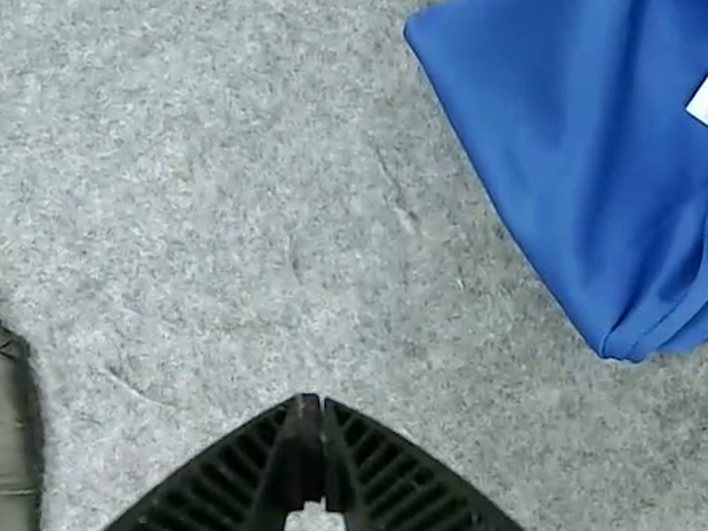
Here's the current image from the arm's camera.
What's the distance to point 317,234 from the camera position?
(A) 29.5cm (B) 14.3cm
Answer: (A) 29.5cm
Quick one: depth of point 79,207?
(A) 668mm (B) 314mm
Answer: (B) 314mm
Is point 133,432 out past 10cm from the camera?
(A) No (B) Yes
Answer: (B) Yes
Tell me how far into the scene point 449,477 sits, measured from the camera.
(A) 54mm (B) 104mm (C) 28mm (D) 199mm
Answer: (B) 104mm
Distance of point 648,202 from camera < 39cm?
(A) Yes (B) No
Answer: (A) Yes
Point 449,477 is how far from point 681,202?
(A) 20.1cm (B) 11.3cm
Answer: (A) 20.1cm
